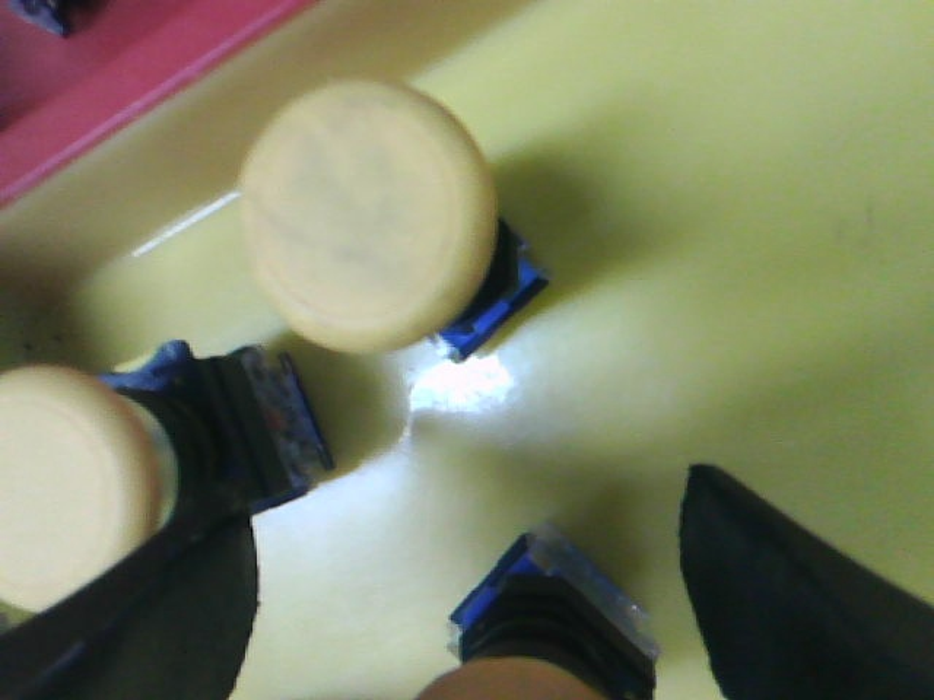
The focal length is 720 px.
### Is the yellow button @ x=371, y=196's width under 8 centimeters? Yes or no?
yes

### Which of the yellow tray @ x=711, y=166 and the yellow button @ x=371, y=196 is the camera farther from?
the yellow tray

